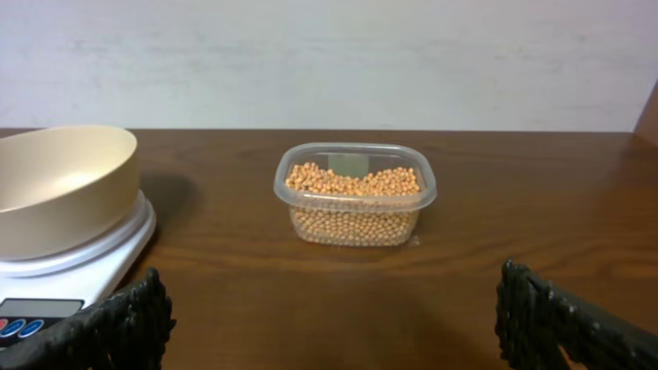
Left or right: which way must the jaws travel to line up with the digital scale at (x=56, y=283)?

Left.

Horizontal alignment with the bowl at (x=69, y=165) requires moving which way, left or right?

Left.

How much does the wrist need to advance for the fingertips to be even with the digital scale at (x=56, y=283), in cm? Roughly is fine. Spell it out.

Fifteen centimetres.

